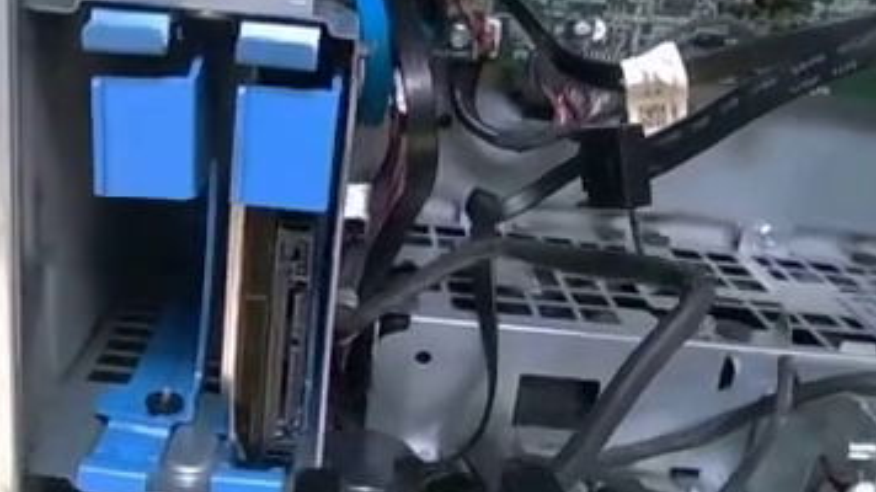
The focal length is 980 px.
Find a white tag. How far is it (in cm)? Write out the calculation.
Position in the image: (653, 75)
Edge pixels: (627, 92), (688, 84)
Size in the image = √((688 - 627)² + (92 - 84)²) = 62 px
Physical size ≈ 1.3 cm
Depth = focal length · physical size / size in the image = 980 · 1.3 / 62 = 20.5 cm
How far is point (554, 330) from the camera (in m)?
0.279
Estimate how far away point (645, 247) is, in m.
0.344
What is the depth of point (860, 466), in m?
0.225
